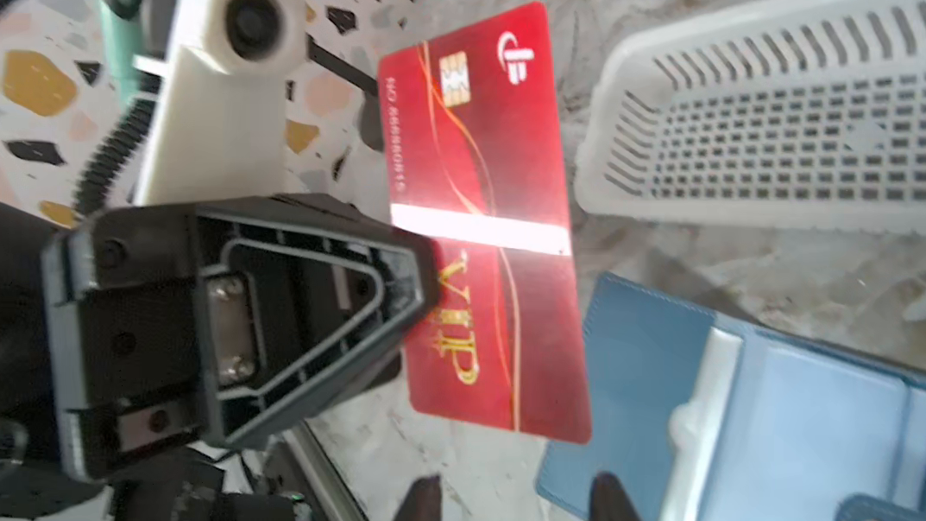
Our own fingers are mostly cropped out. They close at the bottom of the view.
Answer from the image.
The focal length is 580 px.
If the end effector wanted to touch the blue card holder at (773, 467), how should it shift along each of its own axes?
right: 109mm, then down: 120mm, then forward: 100mm

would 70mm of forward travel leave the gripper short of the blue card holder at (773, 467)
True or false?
true

